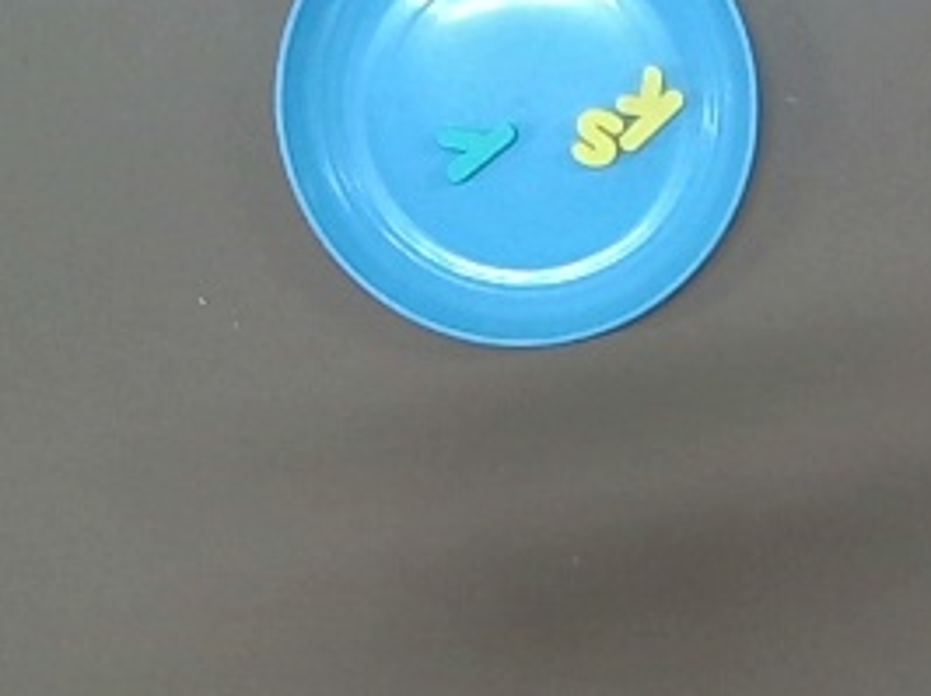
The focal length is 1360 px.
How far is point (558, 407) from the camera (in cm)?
60.1
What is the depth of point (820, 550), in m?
0.613
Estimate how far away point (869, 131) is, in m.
0.577
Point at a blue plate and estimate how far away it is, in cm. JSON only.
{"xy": [516, 110], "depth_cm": 57.1}
